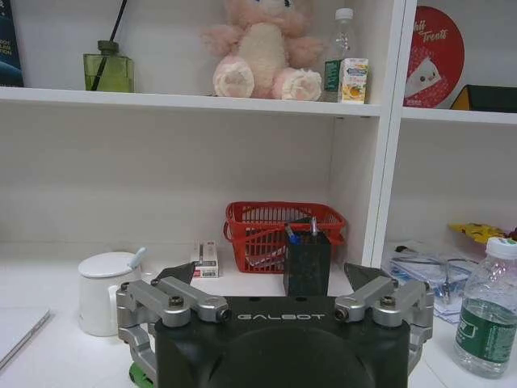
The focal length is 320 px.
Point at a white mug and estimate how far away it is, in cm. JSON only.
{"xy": [105, 271], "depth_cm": 43.6}
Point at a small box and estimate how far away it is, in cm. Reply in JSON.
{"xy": [354, 81], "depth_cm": 55.1}
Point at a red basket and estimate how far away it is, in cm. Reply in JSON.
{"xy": [255, 224], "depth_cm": 61.4}
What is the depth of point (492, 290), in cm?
38.5
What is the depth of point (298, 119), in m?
0.752
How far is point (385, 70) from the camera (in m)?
0.515
